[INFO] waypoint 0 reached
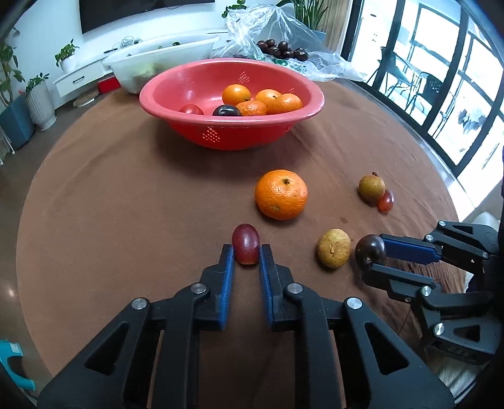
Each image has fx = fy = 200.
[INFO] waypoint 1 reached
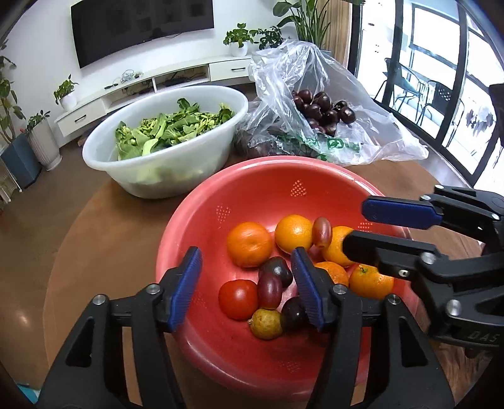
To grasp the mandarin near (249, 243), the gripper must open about 39 millimeters.
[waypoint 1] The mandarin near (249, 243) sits 154 millimeters from the camera.
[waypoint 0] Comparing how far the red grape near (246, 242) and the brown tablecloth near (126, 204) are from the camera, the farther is the brown tablecloth.
